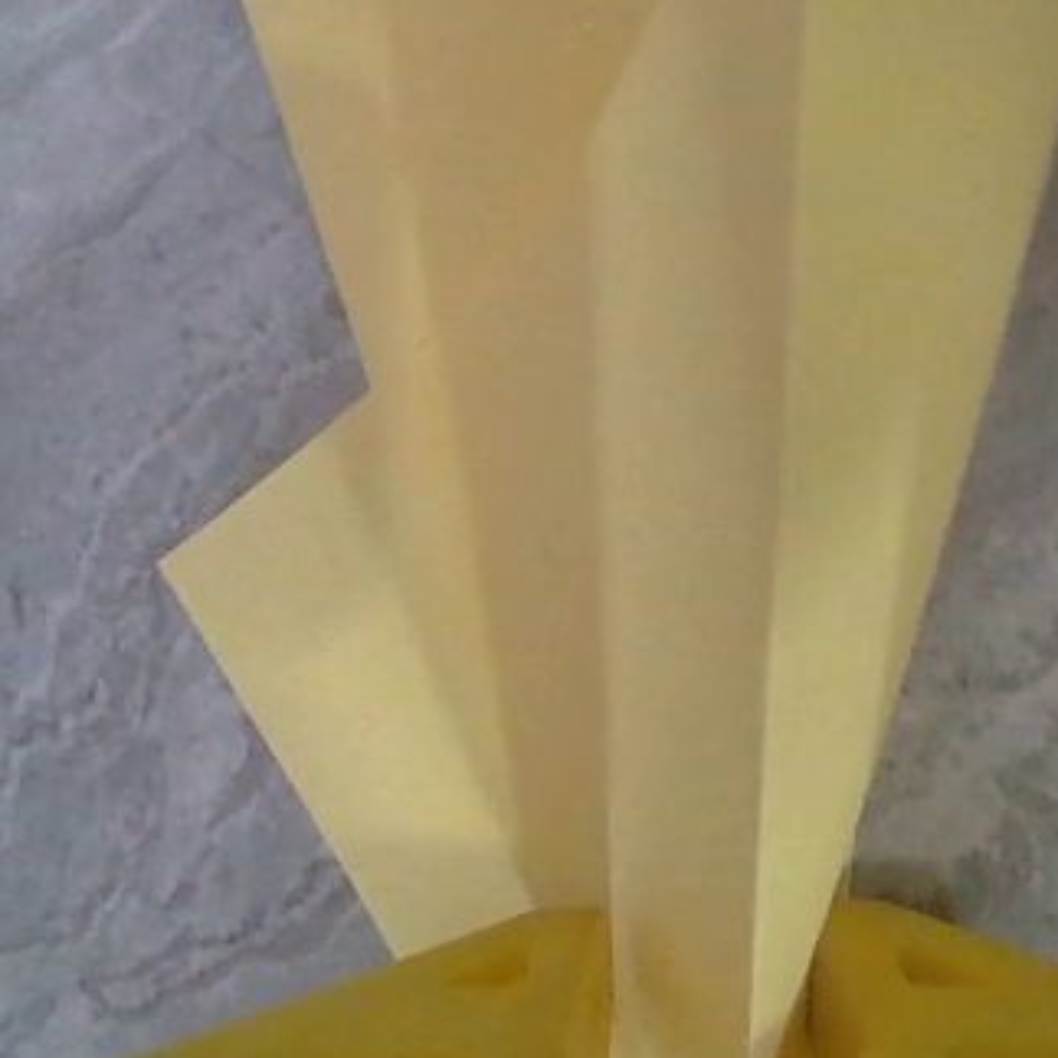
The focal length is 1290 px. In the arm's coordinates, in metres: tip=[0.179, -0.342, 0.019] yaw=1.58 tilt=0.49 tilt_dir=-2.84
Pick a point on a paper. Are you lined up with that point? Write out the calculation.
Paper: at (669, 21)
Where the gripper would land: (709, 980)
Offset right in the image: about -0.002 m
Offset up in the image: about 0.068 m
Image right, in the arm's axes = (cos(yaw), sin(yaw)) = (cos(1.58), sin(1.58)) = (-0.009, 1.000)
Image up, in the arm's axes = (-sin(yaw), cos(yaw)) = (-1.000, -0.009)
Move = offset right * image right + offset up * image up = -0.002 * (-0.009, 1.000) + 0.068 * (-1.000, -0.009) = (-0.068, -0.003) m
Goal = tip + move = (0.179, -0.342) + (-0.068, -0.003) = (0.111, -0.345) m
Length of the move = sqrt((-0.068)^2 + (-0.003)^2) = 0.068 m
Lined up (within 0.02 m)? 0.068 >= 0.02, so no
